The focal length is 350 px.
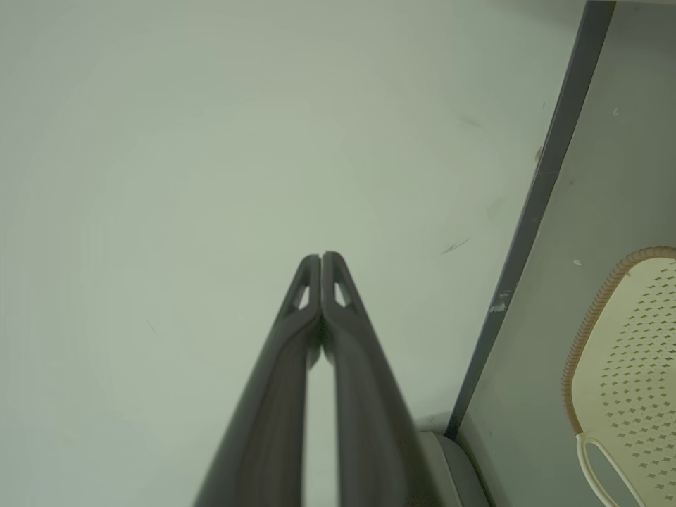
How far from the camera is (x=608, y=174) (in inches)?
19.95

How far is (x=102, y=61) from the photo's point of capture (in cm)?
38.8

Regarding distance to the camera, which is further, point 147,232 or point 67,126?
point 147,232

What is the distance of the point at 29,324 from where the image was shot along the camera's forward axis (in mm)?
540

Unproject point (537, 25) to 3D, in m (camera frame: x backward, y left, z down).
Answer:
(-0.487, -0.274, -0.313)

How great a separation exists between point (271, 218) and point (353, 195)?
0.140 meters

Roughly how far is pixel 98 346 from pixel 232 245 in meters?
0.329

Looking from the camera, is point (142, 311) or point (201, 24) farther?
point (142, 311)

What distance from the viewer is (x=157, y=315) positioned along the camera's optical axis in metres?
0.604

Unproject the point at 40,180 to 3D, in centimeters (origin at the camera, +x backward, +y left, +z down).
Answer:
(-43.6, 41.3, -10.2)

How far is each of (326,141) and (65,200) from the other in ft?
1.283

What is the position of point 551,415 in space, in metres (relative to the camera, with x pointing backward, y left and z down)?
(-0.683, -0.402, 0.306)

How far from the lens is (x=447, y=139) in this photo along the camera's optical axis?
56.8cm

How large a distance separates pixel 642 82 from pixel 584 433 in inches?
17.20

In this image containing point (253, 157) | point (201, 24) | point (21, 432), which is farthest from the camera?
point (21, 432)

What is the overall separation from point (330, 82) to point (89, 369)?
0.677 m

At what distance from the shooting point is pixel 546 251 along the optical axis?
65.2cm

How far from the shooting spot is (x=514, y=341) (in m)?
0.780

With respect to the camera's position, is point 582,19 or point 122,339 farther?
point 122,339

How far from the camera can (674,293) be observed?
15.90 inches

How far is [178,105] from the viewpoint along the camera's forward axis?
43.9cm

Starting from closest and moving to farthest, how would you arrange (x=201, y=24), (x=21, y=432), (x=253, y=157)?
(x=201, y=24)
(x=253, y=157)
(x=21, y=432)

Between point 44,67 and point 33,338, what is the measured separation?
45.9 cm
